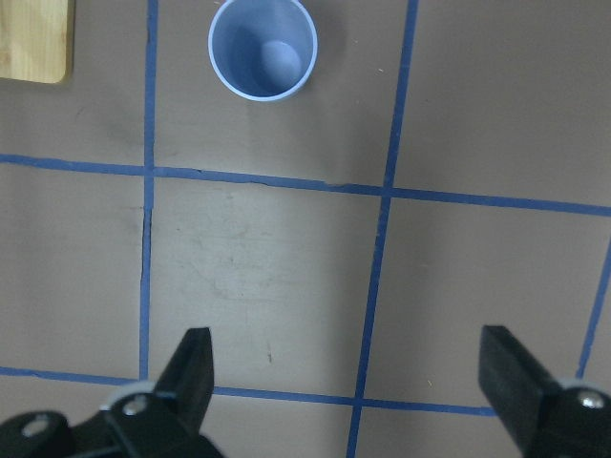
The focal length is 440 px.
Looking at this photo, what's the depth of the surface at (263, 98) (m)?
0.337 m
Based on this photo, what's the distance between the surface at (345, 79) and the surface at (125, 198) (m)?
0.247 m
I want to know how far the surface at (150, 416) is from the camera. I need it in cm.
9.1 cm
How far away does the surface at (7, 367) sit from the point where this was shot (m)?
0.477 m
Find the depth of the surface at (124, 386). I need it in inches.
19.0 in
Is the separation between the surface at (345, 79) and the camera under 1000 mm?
Yes
